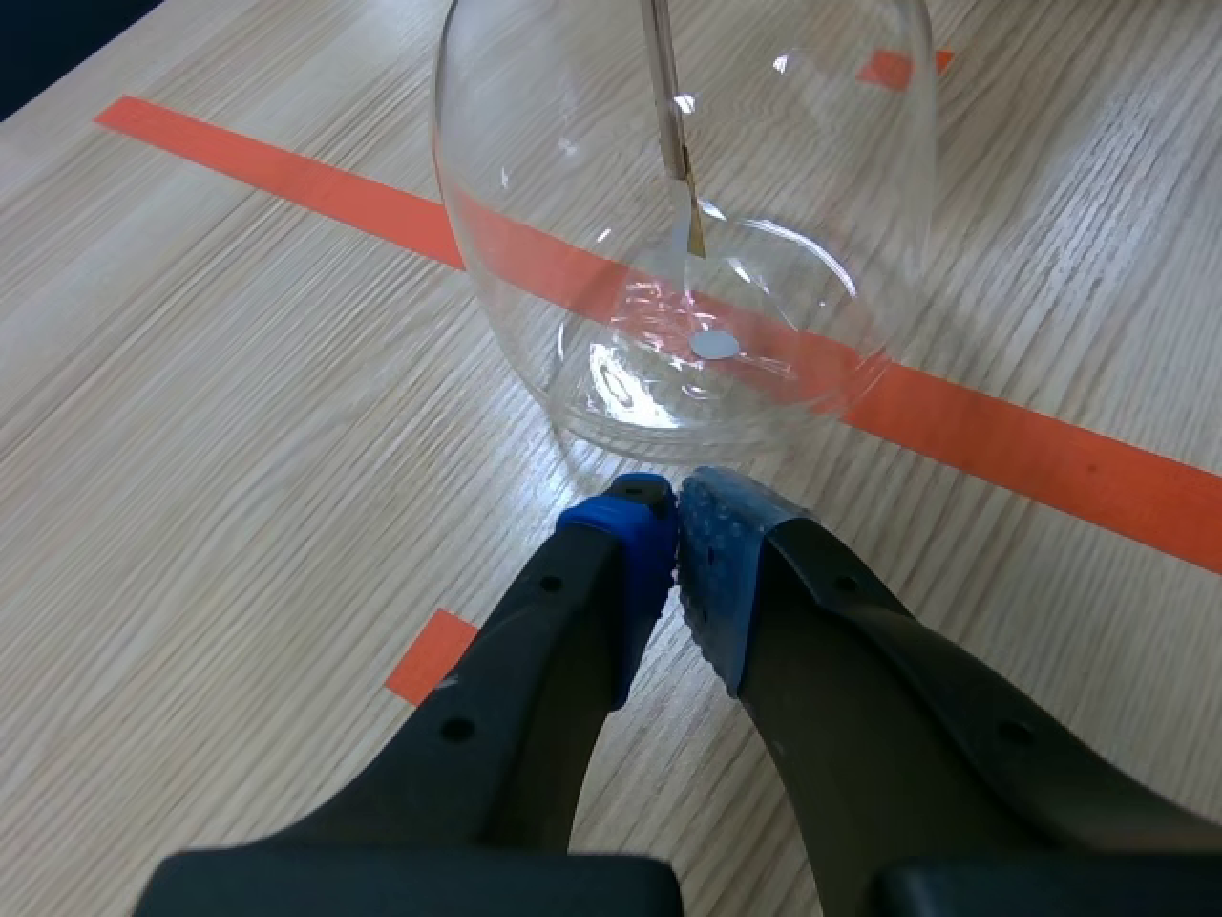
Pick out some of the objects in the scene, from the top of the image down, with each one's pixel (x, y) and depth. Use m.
- orange tape strip: [888, 69], 0.223 m
- orange tape strip: [1175, 509], 0.138 m
- orange tape strip: [436, 650], 0.159 m

